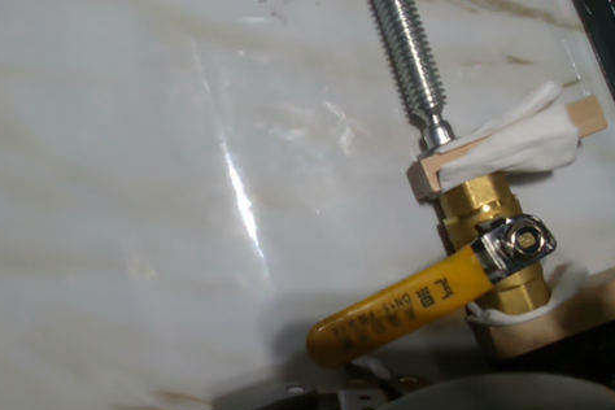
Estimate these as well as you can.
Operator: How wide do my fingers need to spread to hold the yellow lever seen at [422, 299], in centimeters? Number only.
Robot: 1.9
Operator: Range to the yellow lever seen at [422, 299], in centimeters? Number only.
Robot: 23.0
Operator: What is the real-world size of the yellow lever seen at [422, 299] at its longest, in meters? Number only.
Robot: 0.099
